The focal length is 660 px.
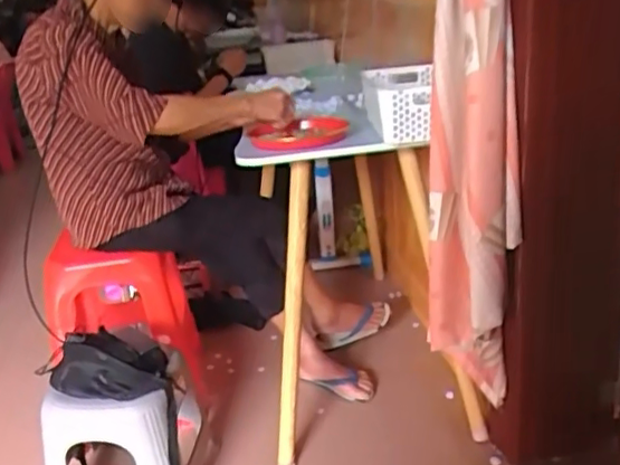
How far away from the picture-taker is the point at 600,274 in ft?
4.614

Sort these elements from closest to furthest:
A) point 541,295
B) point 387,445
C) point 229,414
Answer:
point 541,295, point 387,445, point 229,414

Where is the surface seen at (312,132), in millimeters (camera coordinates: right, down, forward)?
(4, -214, 1408)

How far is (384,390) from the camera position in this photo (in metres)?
1.753

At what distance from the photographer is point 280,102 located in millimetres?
1279

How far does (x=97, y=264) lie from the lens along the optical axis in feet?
4.955

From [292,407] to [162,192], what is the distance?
1.938 feet

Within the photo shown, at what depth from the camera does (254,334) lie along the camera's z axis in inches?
80.52

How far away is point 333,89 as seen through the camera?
71.38 inches

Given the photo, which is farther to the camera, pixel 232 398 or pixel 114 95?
pixel 232 398

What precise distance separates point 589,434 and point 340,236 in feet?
4.122

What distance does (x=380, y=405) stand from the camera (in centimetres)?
173.0

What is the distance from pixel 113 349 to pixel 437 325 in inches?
26.22

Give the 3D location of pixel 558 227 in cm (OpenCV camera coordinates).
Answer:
(49.1, -1.0, 132.1)

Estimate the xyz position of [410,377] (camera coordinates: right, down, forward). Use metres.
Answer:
(0.271, 0.391, 1.785)

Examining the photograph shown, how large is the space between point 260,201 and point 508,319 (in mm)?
695

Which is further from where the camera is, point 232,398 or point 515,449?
point 232,398

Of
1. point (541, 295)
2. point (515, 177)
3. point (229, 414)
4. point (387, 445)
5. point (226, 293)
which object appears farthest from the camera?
point (226, 293)

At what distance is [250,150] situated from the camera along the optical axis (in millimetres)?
1338

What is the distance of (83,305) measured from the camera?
1744 millimetres

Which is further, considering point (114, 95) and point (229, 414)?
point (229, 414)

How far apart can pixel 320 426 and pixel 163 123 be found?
2.802 ft

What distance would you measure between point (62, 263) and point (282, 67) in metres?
1.387
